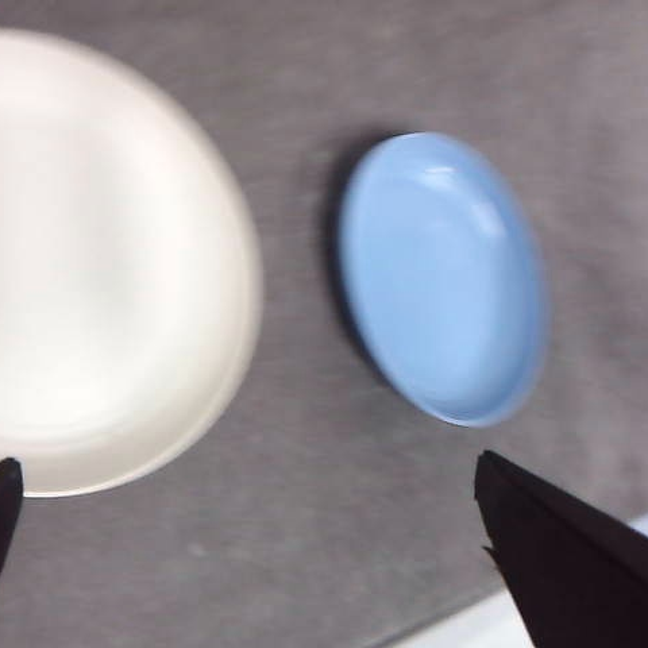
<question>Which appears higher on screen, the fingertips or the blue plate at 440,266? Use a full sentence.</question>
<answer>In the photo, the blue plate at 440,266 appears higher than the fingertips.</answer>
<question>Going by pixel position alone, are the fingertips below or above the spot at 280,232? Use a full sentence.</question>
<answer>In the photo, the fingertips are below the spot at 280,232.</answer>
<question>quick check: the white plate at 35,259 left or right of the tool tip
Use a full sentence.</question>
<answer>In this image, the white plate at 35,259 sits on the gripper's left.</answer>
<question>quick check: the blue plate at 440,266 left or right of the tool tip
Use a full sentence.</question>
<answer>In this image, the blue plate at 440,266 sits on the gripper's right.</answer>
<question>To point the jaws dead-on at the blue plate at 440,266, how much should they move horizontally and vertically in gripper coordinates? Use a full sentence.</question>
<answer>In the end effector's frame, pointing the fingers straight at the blue plate at 440,266 calls for a shift of 13.4 cm right and 4.4 cm down.</answer>
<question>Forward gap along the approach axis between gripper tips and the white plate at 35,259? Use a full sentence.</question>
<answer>The remaining forward travel before the fingers are even with the white plate at 35,259 is 17.4 cm.</answer>
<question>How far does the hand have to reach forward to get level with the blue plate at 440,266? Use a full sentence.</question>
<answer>Along the gripper's pointing direction, the blue plate at 440,266 lies ahead of the fingertips by 32.2 cm.</answer>
